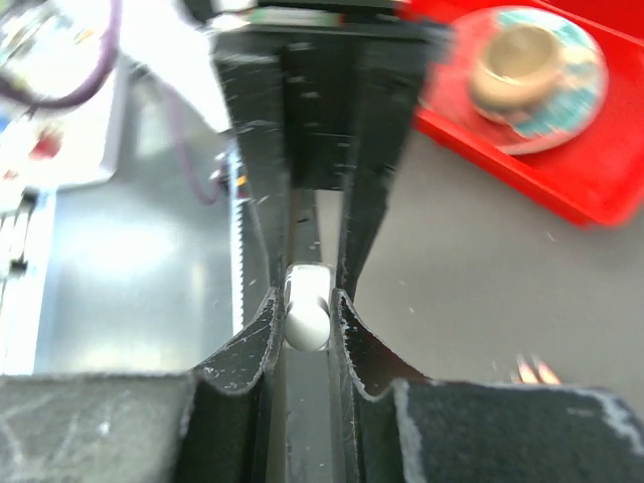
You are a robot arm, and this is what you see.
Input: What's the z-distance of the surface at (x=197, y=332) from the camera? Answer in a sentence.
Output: Relative to the camera, the surface at (x=197, y=332) sits at a depth of 55.1 centimeters.
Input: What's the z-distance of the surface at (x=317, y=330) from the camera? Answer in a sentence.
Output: Relative to the camera, the surface at (x=317, y=330) sits at a depth of 12.7 centimeters.
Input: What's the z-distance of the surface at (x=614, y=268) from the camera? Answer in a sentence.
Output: Relative to the camera, the surface at (x=614, y=268) sits at a depth of 44.5 centimeters.
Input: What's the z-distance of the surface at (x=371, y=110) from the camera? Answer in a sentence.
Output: Relative to the camera, the surface at (x=371, y=110) sits at a depth of 12.8 centimeters.
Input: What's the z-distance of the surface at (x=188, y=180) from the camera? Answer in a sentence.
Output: Relative to the camera, the surface at (x=188, y=180) sits at a depth of 62.9 centimeters.
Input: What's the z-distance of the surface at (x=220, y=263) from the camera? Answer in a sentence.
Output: Relative to the camera, the surface at (x=220, y=263) sits at a depth of 57.2 centimeters.
